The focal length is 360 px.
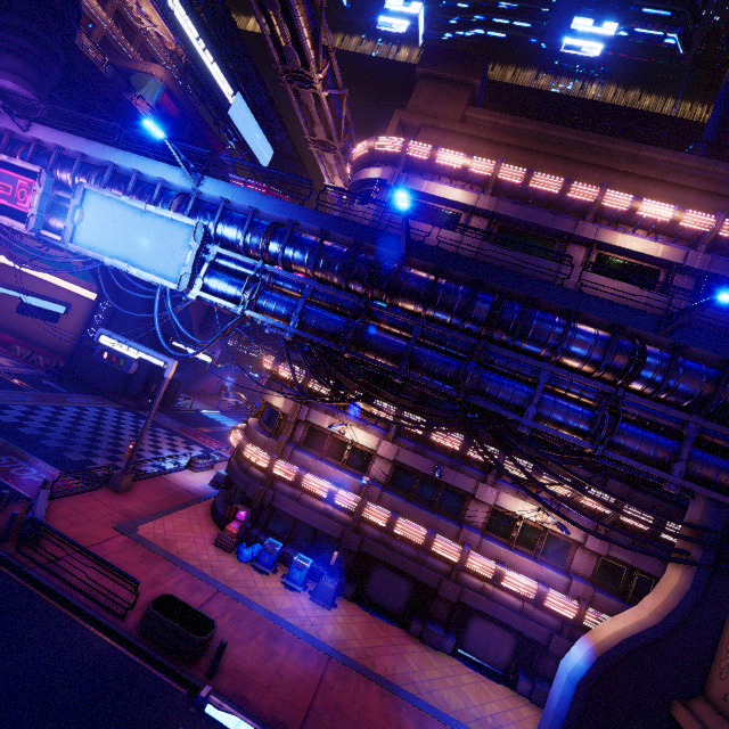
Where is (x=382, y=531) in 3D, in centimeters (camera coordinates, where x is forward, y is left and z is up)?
(1812, -88, -830)

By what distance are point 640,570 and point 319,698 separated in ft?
47.0

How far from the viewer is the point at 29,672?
9234 millimetres

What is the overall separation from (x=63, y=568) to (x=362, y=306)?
1393 cm

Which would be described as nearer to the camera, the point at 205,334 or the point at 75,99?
the point at 75,99

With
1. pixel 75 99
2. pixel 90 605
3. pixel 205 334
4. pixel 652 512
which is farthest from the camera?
pixel 205 334

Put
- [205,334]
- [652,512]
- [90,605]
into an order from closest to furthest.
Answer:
1. [90,605]
2. [652,512]
3. [205,334]

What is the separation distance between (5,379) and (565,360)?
38230mm

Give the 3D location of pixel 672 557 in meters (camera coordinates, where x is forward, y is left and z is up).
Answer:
(12.77, -10.79, -6.76)

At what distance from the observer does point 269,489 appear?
62.2 feet

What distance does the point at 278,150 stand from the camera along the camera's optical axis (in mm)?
68375

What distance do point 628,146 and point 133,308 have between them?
4065cm

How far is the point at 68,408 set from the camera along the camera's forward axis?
91.1 feet

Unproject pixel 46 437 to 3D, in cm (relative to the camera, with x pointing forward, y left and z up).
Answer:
(2172, 1897, -438)

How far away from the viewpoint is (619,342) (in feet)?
42.2

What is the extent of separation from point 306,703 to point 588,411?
13.5 m

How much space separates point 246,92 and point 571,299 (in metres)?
64.0

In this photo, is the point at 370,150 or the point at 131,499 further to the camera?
the point at 370,150

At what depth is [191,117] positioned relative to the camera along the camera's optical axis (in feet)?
168

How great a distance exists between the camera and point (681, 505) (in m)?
16.2

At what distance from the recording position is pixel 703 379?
1220 cm

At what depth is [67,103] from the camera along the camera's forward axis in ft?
80.3

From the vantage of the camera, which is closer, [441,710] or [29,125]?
[441,710]
